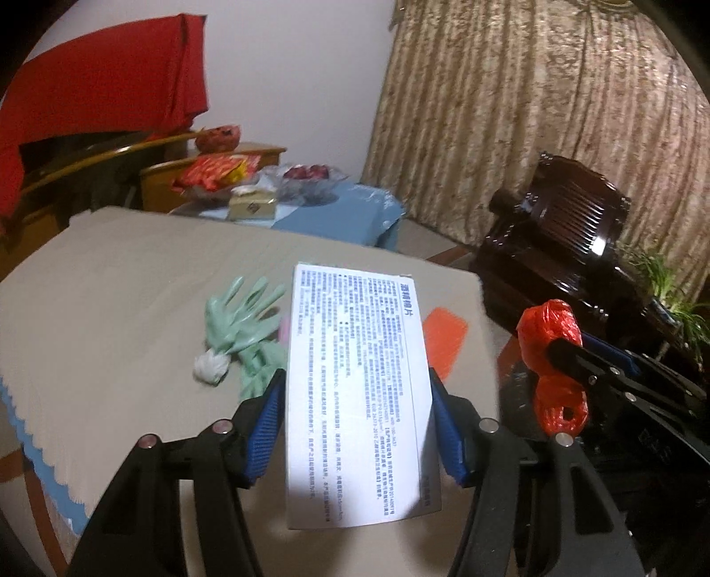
Measured point to point, the surface at <424, 530> and the surface at <395, 80> are 2795mm apart.
Measured point to point, the surface at <542, 255> and the surface at <502, 231> are 394mm apart.
Between the surface at <307, 283> and the surface at <215, 369>, the distance is 207mm.
